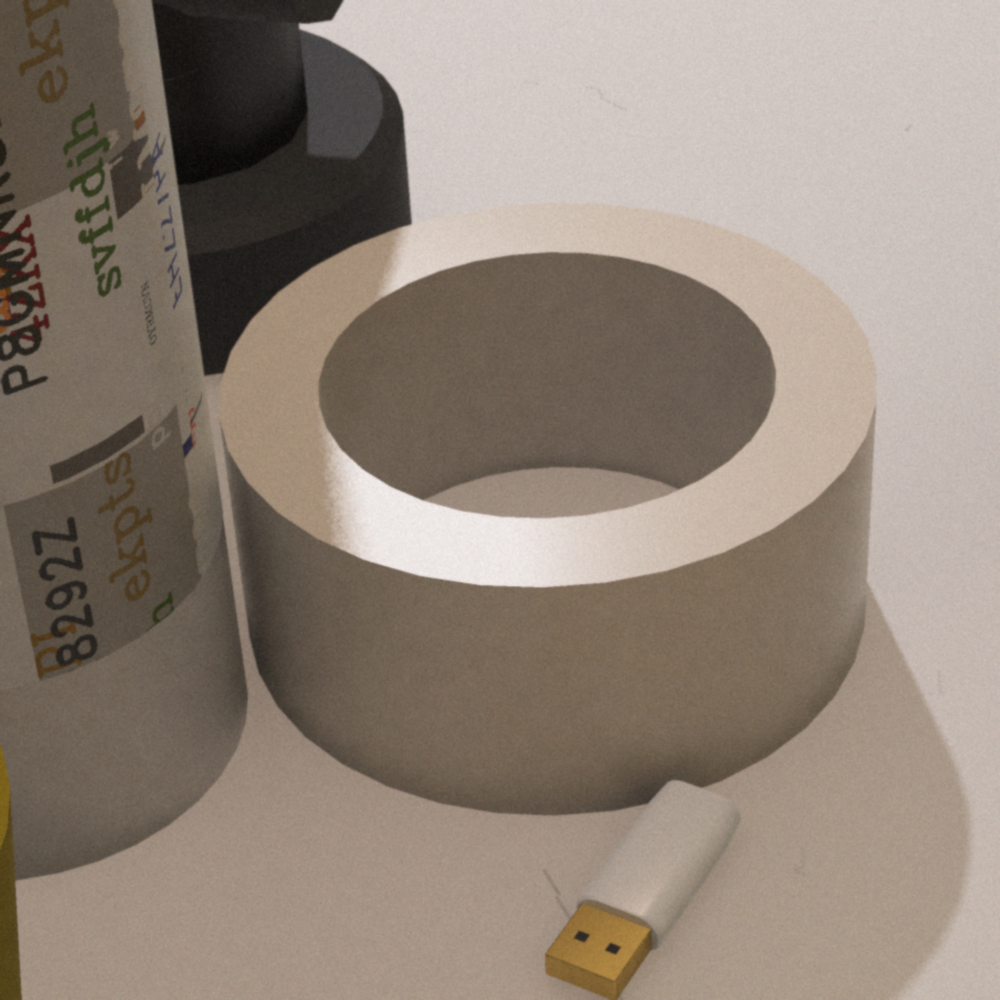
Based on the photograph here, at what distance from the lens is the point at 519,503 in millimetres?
490

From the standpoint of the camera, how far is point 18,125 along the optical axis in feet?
1.130

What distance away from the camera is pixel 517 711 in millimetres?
412

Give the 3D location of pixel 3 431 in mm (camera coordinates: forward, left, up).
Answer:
(368, 69, 10)

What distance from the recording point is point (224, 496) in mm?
496

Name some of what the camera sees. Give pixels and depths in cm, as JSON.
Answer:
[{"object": "plug", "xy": [643, 888], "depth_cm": 40.1}]

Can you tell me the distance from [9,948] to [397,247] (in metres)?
0.197

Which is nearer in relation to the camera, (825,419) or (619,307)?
(825,419)

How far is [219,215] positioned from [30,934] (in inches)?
6.21

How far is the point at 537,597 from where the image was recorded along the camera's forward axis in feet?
1.303

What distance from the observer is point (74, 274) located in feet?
1.188

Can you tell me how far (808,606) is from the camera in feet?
1.384

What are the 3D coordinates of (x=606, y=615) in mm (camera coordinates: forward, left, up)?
(400, -16, -17)

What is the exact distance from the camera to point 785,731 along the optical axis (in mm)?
434

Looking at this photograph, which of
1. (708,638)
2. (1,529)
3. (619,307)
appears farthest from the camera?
(619,307)

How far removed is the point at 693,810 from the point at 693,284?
0.322 feet

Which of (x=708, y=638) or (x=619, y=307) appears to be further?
(x=619, y=307)

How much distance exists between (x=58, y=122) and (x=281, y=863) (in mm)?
131
